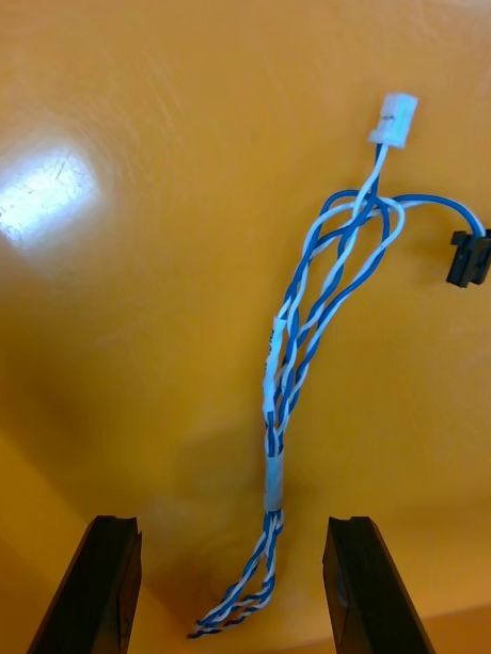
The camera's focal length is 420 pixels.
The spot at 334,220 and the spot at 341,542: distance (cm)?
around 7.1 cm
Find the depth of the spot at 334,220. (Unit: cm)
around 8.5 cm
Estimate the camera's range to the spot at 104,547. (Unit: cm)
around 9.3 cm
